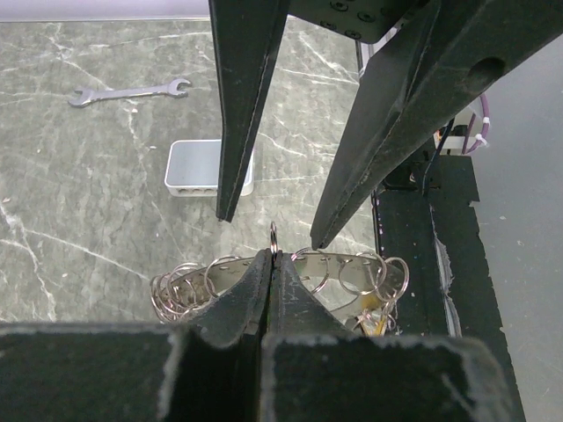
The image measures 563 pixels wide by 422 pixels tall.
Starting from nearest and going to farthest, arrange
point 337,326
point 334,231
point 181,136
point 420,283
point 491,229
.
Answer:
point 337,326 → point 334,231 → point 420,283 → point 491,229 → point 181,136

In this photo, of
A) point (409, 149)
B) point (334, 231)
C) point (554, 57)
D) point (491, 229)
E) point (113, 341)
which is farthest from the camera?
point (554, 57)

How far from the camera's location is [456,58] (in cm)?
8.7

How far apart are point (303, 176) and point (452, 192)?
181mm

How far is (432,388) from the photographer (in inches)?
1.20

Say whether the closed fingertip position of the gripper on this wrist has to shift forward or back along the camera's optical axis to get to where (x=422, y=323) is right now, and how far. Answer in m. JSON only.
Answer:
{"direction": "forward", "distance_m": 0.232}

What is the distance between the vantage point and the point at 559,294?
389mm

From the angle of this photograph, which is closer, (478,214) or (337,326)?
(337,326)

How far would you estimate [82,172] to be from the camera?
49.1cm

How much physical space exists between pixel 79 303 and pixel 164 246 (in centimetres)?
10.5

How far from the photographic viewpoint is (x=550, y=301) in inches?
15.24

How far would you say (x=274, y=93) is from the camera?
543mm

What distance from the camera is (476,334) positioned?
373 mm

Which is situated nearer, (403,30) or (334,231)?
(403,30)

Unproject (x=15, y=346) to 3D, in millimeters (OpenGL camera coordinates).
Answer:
(-23, -12, -33)

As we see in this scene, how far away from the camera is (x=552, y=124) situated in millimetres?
496

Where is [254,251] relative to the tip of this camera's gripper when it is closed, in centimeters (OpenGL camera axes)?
(-2.8, -2.7, -28.2)

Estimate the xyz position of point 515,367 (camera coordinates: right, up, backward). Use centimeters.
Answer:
(22.7, -15.2, -35.8)

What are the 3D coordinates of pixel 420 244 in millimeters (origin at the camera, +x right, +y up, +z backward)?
(156, -38, -421)

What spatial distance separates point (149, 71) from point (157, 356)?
2.014ft

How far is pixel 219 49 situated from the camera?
0.09 m

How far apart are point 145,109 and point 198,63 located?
111mm

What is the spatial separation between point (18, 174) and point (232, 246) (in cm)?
30.2

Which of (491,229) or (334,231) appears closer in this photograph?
(334,231)

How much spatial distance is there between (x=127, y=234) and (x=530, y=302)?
0.45 meters

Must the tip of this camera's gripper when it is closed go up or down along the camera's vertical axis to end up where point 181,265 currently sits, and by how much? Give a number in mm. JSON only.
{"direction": "down", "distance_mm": 42}

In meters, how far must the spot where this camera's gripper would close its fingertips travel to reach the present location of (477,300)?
0.33
